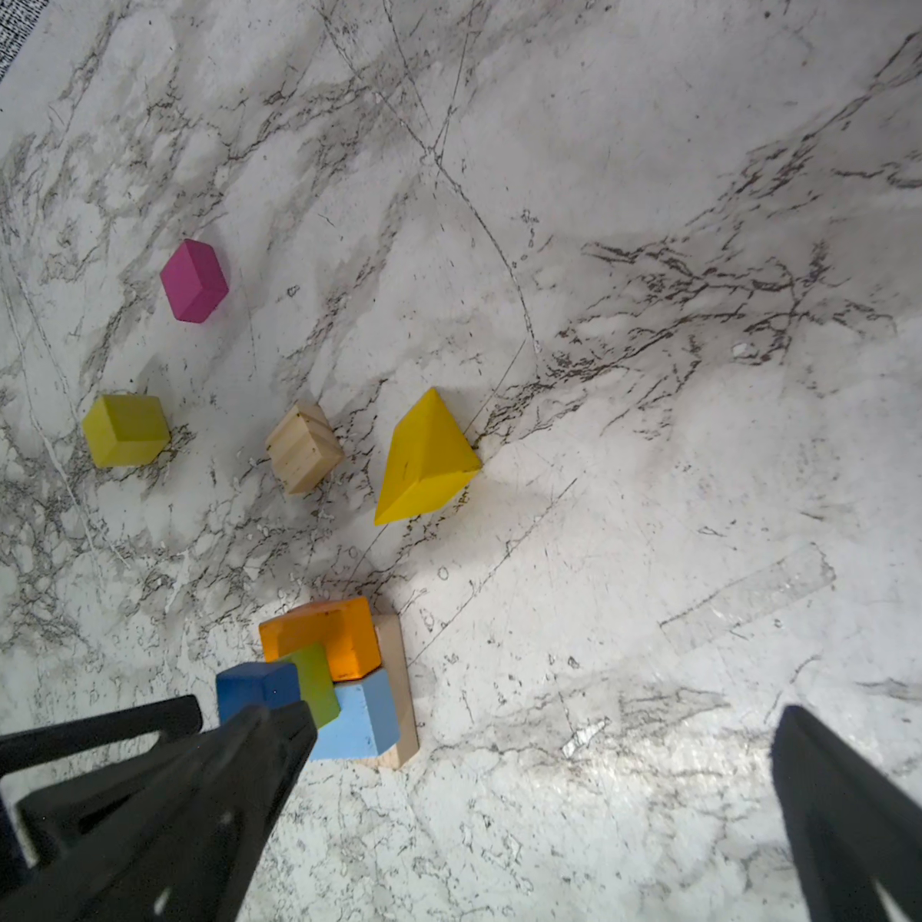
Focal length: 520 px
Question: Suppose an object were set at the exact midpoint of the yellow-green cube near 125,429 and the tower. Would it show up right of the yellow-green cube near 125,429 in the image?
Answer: Yes

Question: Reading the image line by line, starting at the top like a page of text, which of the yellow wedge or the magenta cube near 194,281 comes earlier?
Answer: The magenta cube

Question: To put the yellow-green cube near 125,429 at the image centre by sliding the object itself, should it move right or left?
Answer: Right

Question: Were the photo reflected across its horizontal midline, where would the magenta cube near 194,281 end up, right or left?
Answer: Left

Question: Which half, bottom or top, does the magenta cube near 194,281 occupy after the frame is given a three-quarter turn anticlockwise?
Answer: Top

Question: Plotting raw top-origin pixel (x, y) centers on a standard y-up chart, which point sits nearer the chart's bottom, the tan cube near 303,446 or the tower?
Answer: The tan cube

